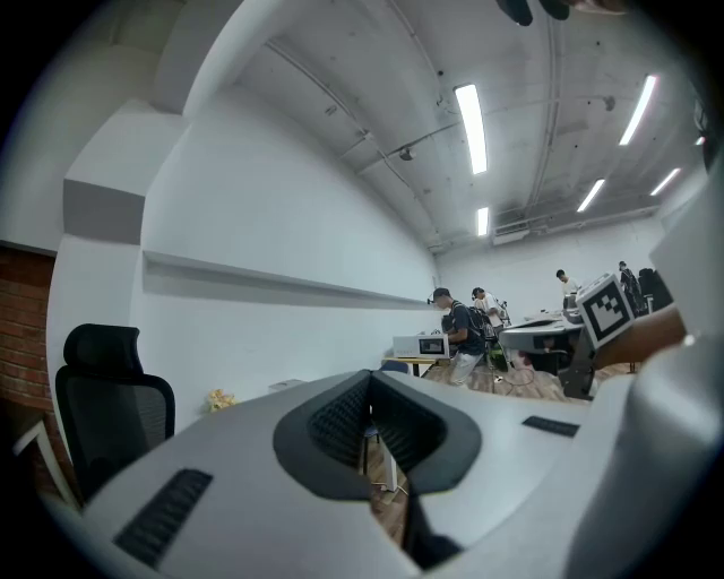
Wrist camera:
Which is nearer to us in this shot, the surface at x=393, y=363 or the surface at x=432, y=284? The surface at x=393, y=363
Depth estimate for the surface at x=456, y=180, please. Approx. 246 cm
depth from camera for the surface at x=215, y=192 Approx. 66 cm
What's the camera depth reading for the surface at x=505, y=344? Approx. 21 cm
Distance of the surface at x=520, y=314 from the lens? Approx. 366 cm
please estimate depth for the surface at x=299, y=145 Approx. 122 cm
how far is the surface at x=215, y=192 from the surface at x=299, y=145 in real life Approx. 99 cm
Give an estimate of the distance between the surface at x=393, y=363 and the surface at x=520, y=314. Approx. 463 cm
